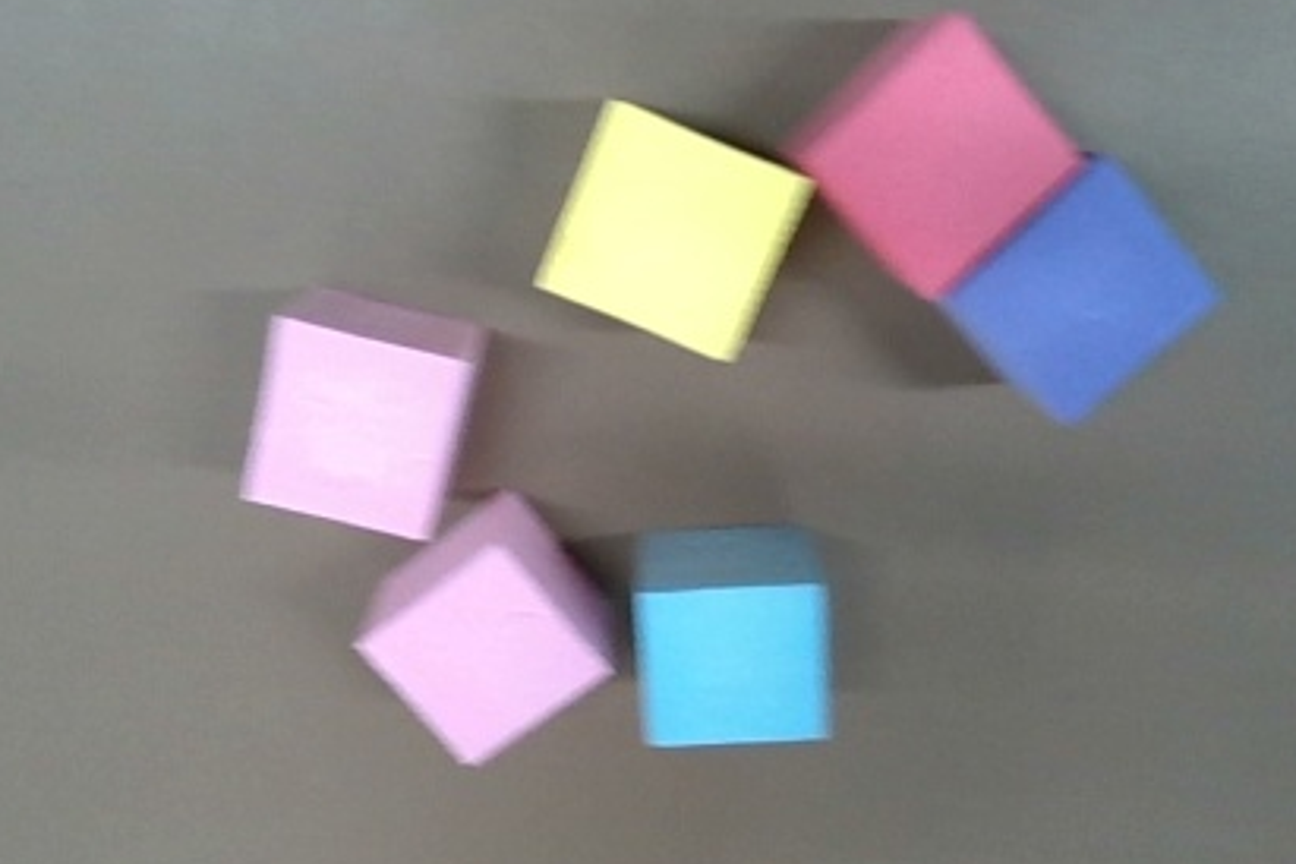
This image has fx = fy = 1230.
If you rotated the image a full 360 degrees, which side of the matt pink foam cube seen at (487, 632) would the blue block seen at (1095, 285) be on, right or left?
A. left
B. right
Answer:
B.
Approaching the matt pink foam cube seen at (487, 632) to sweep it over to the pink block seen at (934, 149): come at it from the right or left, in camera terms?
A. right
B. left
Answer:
B.
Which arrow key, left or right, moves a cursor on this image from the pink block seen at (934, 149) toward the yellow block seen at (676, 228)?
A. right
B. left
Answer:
B.
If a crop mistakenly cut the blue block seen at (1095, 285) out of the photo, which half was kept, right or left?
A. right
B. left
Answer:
B.
